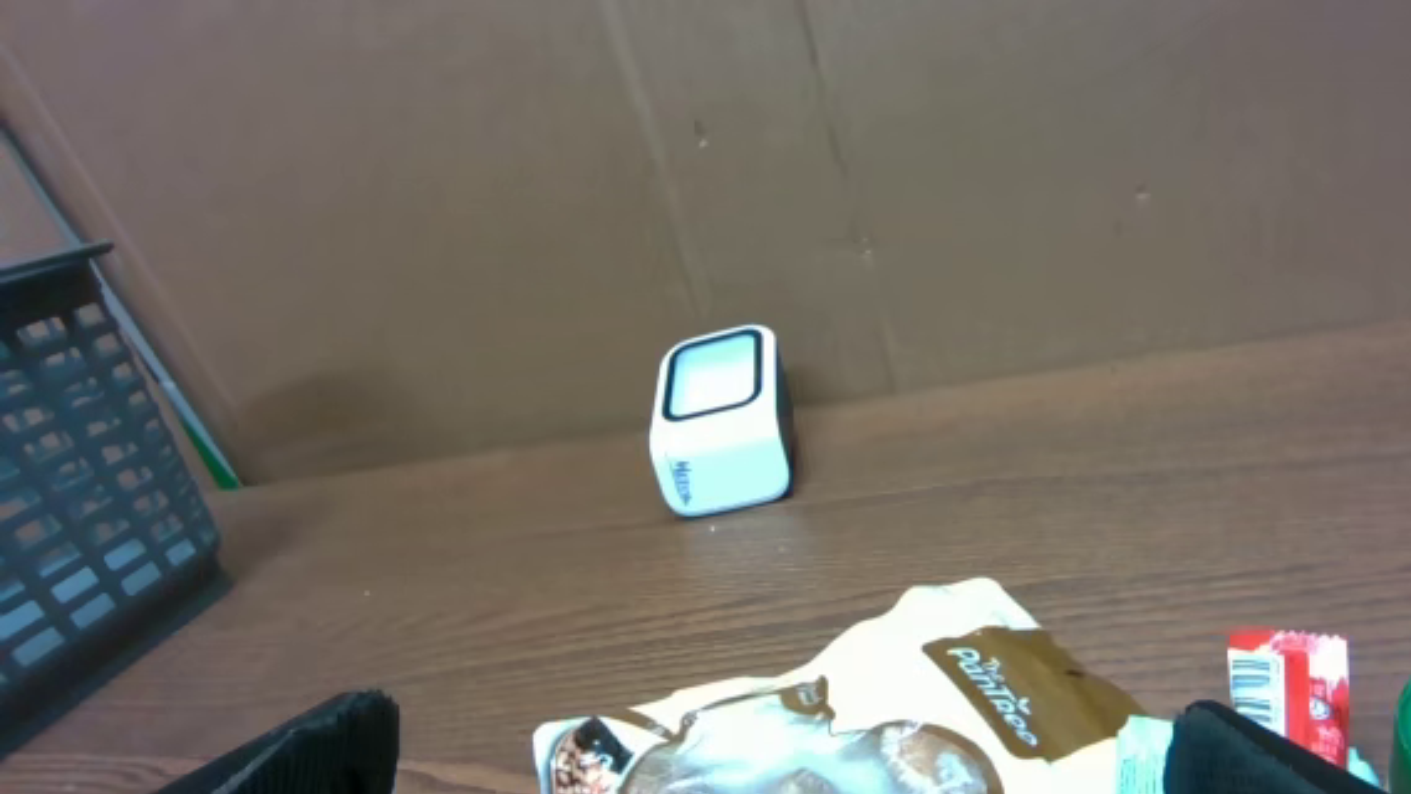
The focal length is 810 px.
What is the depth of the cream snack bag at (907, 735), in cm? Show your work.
Actual size ≈ 22.6 cm
Edges: (534, 735), (1112, 735)
Size in the image = 1112 - 534 = 578 px
Depth = focal length * actual size / size in the image = 810 * 22.6 / 578 = 31.7 cm
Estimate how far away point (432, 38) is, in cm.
62.2
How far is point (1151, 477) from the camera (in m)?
0.441
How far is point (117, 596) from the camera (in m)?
0.579
